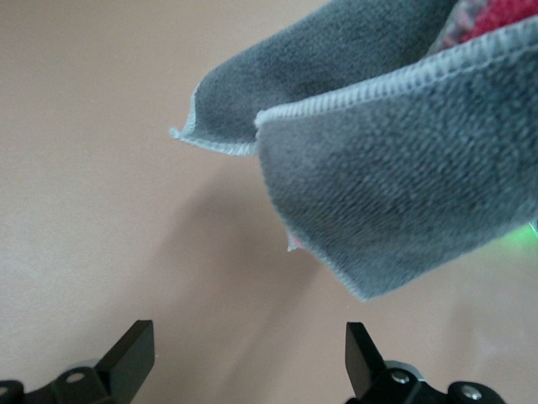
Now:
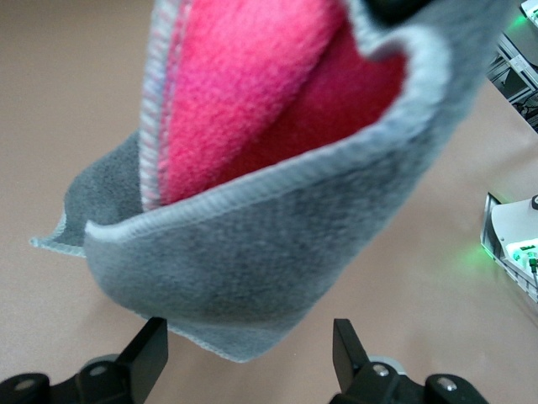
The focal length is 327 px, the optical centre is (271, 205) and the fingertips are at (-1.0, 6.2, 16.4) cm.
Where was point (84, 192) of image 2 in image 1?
[239, 79]
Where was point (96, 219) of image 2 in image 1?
[254, 108]
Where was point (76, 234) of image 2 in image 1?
[211, 132]
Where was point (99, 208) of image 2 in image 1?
[259, 96]
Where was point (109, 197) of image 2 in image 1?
[275, 83]
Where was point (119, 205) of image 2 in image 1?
[291, 91]
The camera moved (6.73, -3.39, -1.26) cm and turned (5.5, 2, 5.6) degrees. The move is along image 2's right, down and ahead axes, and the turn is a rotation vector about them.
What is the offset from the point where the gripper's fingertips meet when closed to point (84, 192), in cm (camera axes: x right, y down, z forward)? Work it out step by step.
Match in image 1: (239, 79)
Lens distortion: small
With the camera's turn undone = (239, 79) rotated by (-5.5, -2, -5.6) degrees = (218, 117)
Disparity in x = 218 - 84 = 134 px
Pixels from centre = 218 - 271 = -53 px
Depth = (focal length × move right - pixels from centre × move ahead) / disparity = (327 × 6.73 - (-53) × (-1.26)) / 134 = (2200.71 - 66.78) / 134 = 2133.93 / 134 = 15.9 cm
Right of the camera = (x - centre x) × depth / focal length = (84 - 271) × 15.9 / 327 = -9.1 cm
Down from the camera = (y - centre y) × depth / focal length = (192 - 205) × 15.9 / 327 = -0.6 cm
Offset = (right, down, depth) - fingertips = (-9.1, -0.6, 15.9) - (-1.0, 6.2, 16.4) = (-8.1, -6.8, -0.5) cm
Is that point where the fingertips would close? no
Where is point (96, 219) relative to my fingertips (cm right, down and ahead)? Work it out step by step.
Match in image 1: (254, 108)
Lens distortion: small
With the camera's turn undone = (254, 108) rotated by (-5.5, -2, -5.6) degrees = (235, 144)
Disparity in x = 235 - 96 = 139 px
Pixels from centre = 235 - 271 = -36 px
Depth = (focal length × move right - pixels from centre × move ahead) / disparity = (327 × 6.73 - (-36) × (-1.26)) / 139 = (2200.71 - 45.36) / 139 = 2155.35 / 139 = 15.5 cm
Right of the camera = (x - centre x) × depth / focal length = (96 - 271) × 15.5 / 327 = -8.3 cm
Down from the camera = (y - centre y) × depth / focal length = (219 - 205) × 15.5 / 327 = 0.7 cm
Offset = (right, down, depth) - fingertips = (-8.3, 0.7, 15.5) - (-1.0, 6.2, 16.4) = (-7.3, -5.5, -0.9) cm
Is that point where the fingertips would close? no
